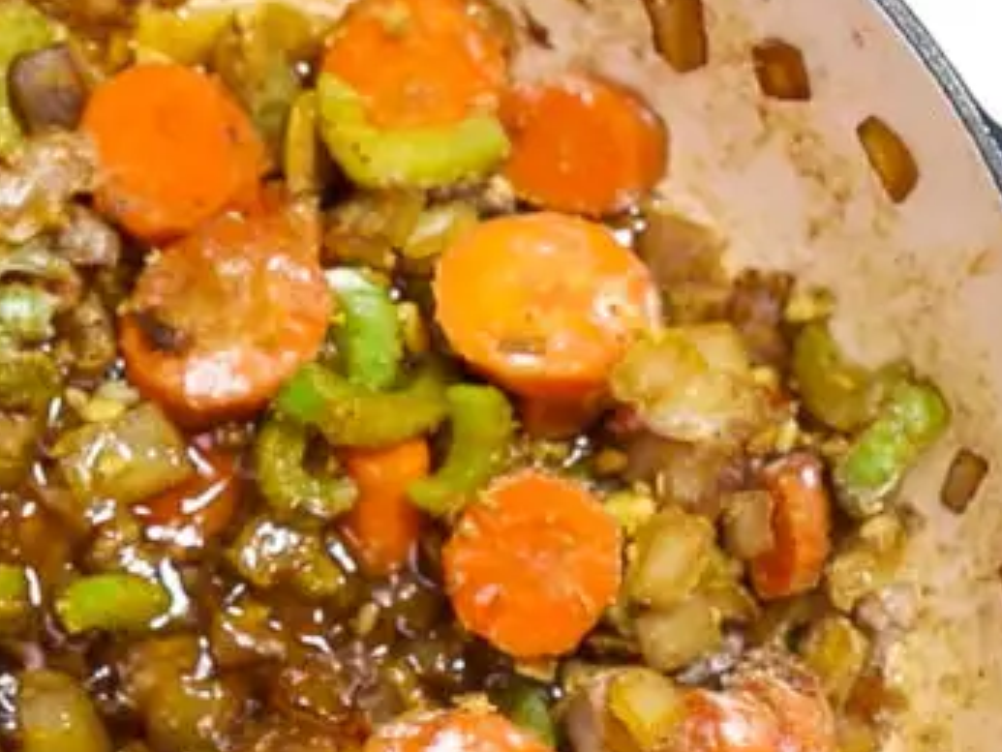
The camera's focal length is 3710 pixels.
<question>I need the width of the sliced carrot at (541, 300). A rough figure will do.</question>
<answer>My estimate is 3 centimetres.</answer>
